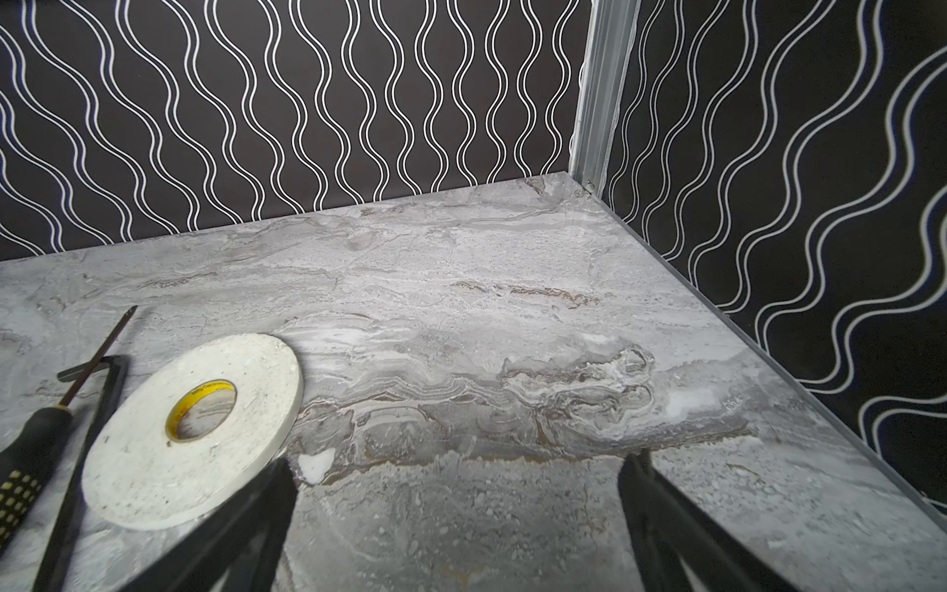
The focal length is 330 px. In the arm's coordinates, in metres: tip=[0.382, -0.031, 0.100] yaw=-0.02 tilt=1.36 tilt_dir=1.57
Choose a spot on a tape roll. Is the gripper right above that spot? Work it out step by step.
Tape roll: at (156, 477)
Going straight down, the gripper lands at: (467, 571)
Error right in the image ~ -0.172 m
Error up in the image ~ 0.041 m
Image right, in the arm's axes = (cos(yaw), sin(yaw)) = (cos(-0.02), sin(-0.02)) = (1.000, -0.020)
Image up, in the arm's axes = (-sin(yaw), cos(yaw)) = (0.020, 1.000)
Move = error right * image right + error up * image up = -0.172 * (1.000, -0.020) + 0.041 * (0.020, 1.000) = (-0.171, 0.044) m
Goal = tip + move = (0.382, -0.031) + (-0.171, 0.044) = (0.211, 0.013) m
Length of the move = sqrt((-0.171)**2 + 0.044**2) = 0.177 m
Lined up (within 0.02 m)? 0.177 >= 0.02, so no
